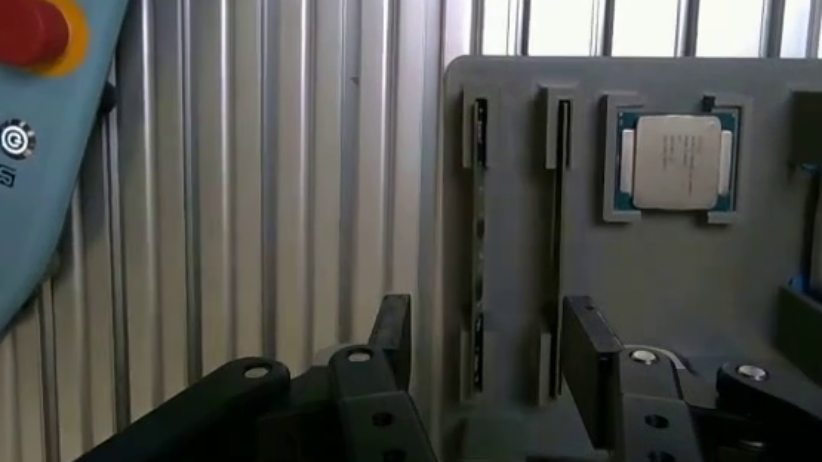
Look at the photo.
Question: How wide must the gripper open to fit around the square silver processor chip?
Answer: 3.8 cm

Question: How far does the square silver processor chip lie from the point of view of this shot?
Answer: 25.8 cm

